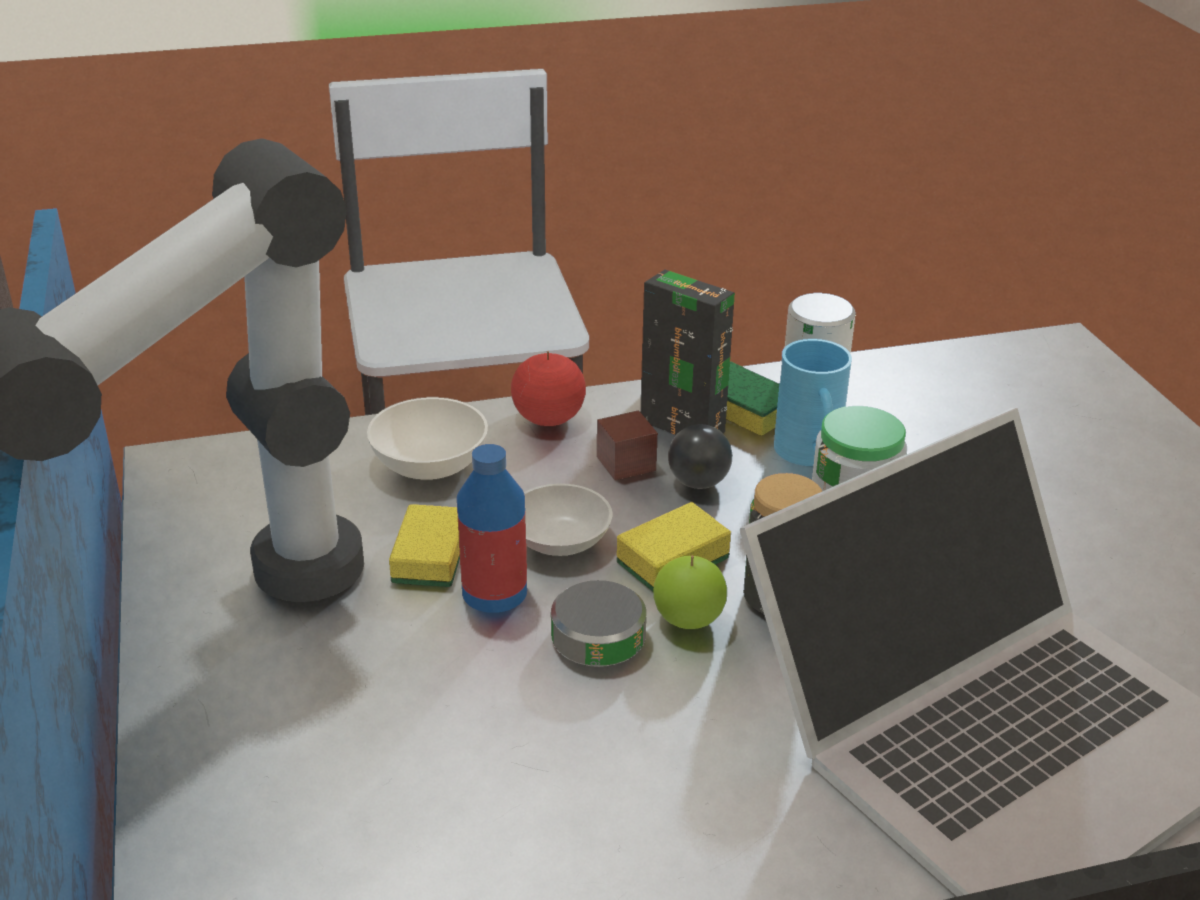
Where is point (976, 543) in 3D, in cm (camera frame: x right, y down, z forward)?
(32.8, 8.2, 122.6)

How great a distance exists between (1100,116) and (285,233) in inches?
176.45

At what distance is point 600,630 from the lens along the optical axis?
1.22 meters

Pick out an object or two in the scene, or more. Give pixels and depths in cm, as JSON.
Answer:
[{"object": "bottle", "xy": [492, 534], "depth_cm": 124.2}, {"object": "cube", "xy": [626, 445], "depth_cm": 145.1}]

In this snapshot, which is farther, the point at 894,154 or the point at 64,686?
the point at 894,154

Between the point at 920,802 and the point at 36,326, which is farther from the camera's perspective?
the point at 920,802

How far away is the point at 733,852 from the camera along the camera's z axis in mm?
1062

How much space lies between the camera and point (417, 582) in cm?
132.1

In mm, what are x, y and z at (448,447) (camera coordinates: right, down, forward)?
(-163, -3, 1511)

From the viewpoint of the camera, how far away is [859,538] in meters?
1.16

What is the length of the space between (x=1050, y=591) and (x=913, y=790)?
0.27m

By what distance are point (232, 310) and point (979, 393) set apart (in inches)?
99.91

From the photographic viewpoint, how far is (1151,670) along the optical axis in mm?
1217

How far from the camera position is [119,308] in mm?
1009

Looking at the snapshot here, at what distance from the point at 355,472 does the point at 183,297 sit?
0.46 m

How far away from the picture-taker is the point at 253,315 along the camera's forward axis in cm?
117.0

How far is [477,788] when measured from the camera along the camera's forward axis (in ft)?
3.65

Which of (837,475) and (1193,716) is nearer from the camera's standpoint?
(1193,716)
